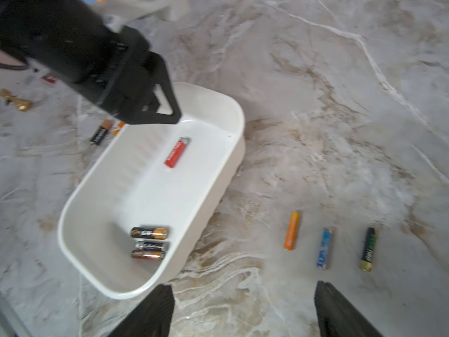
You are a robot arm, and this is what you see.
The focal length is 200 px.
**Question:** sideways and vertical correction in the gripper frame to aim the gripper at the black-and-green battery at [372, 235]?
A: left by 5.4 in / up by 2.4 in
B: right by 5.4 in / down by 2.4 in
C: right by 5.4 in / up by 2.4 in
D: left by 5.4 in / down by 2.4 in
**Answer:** B

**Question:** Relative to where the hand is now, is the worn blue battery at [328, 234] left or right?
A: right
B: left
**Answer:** A

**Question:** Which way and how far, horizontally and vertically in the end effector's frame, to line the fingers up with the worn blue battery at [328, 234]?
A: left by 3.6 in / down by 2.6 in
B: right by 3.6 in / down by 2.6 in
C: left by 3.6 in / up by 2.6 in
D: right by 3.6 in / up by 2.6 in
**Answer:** B

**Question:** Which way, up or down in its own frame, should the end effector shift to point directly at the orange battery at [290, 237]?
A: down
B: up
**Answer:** A

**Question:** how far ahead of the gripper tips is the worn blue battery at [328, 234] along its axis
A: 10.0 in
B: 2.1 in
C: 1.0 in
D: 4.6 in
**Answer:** D

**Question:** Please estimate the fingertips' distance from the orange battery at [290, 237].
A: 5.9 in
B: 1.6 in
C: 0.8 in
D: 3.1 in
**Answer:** A

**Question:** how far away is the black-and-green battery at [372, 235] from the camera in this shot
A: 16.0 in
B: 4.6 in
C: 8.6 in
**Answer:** C

